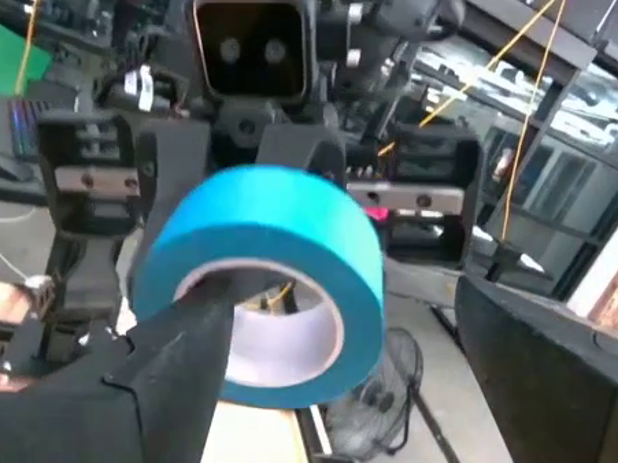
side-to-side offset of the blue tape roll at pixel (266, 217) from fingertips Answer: Left by 0.8 inches
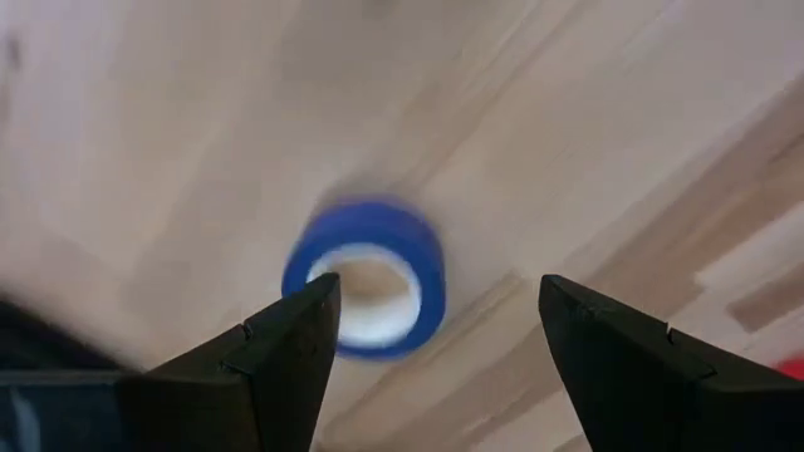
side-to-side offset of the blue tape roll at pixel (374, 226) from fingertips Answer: Left by 0.8 inches
